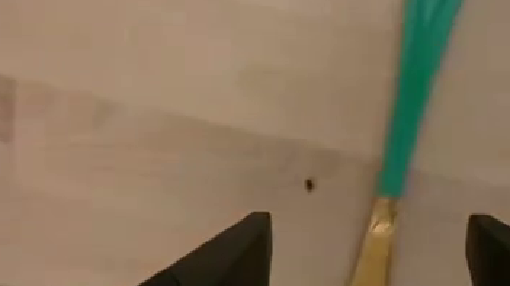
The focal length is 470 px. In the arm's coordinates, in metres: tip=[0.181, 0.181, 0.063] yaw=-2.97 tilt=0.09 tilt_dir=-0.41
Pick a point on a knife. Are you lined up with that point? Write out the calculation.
Knife: pixel (400, 180)
Spot straight below the gripper: (368, 141)
Error right in the image ≈ 0.013 m
Error up in the image ≈ -0.015 m
Image right, in the arm's axes = (cos(yaw), sin(yaw)) = (cos(-2.97), sin(-2.97)) = (-0.985, -0.171)
Image up, in the arm's axes = (-sin(yaw), cos(yaw)) = (0.171, -0.985)
Move = error right × image right + error up × image up = 0.013 × (-0.985, -0.171) + (-0.015) × (0.171, -0.985) = (-0.015, 0.013) m
Target = tip + move = (0.181, 0.181) + (-0.015, 0.013) = (0.166, 0.194) m
Length of the move = √((-0.015)² + 0.013²) = 0.01985 m
Lined up (within 0.02 m)? 0.01985 < 0.02, so yes
